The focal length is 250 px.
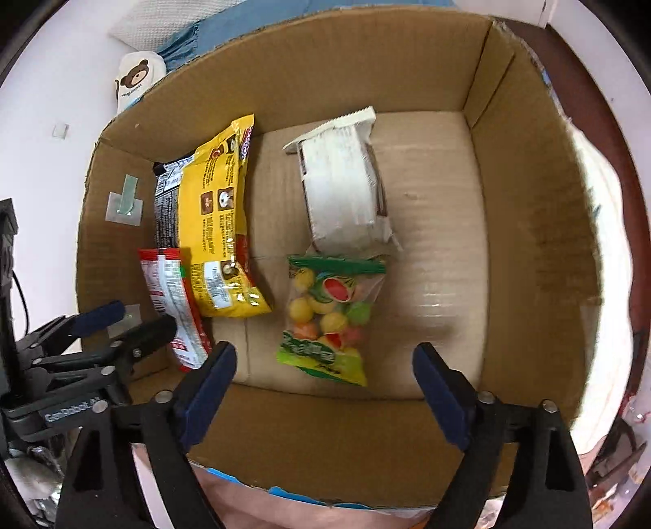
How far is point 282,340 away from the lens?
0.665 ft

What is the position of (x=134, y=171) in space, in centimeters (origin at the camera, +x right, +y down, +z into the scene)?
(-19.6, -10.8, 19.3)

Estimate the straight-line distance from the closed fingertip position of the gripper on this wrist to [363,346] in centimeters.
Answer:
6.3

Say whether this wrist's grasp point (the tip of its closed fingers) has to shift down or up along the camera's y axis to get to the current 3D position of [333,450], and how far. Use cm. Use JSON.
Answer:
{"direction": "down", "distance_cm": 7.5}

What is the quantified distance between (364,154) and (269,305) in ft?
0.445

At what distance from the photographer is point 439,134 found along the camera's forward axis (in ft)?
0.487

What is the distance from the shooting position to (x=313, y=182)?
161 millimetres

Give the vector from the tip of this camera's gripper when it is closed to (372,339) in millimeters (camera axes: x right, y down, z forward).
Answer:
(35, 10, 50)

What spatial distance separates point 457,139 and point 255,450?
0.839 feet

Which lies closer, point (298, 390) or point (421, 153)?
point (421, 153)

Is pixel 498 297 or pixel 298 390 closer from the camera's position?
pixel 498 297

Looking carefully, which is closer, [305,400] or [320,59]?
[320,59]

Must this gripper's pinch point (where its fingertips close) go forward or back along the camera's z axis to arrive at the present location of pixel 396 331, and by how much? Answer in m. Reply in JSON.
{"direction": "forward", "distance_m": 0.044}

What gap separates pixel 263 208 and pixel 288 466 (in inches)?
7.34

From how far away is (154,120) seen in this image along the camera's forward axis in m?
0.135

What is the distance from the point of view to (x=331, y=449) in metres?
0.134

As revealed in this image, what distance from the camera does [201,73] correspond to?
98mm

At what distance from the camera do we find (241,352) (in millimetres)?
212

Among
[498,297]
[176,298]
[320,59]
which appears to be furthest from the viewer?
[176,298]

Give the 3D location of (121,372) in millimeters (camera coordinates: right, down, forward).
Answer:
(-118, 57, 104)

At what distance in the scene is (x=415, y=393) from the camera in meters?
0.174

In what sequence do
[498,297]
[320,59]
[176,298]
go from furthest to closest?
1. [176,298]
2. [498,297]
3. [320,59]

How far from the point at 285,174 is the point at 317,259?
0.075 meters

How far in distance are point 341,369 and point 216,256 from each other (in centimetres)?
12.5

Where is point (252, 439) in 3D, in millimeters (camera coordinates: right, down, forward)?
(-48, 113, 142)

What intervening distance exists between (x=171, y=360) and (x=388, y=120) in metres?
0.317

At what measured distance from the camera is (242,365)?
8.40 inches
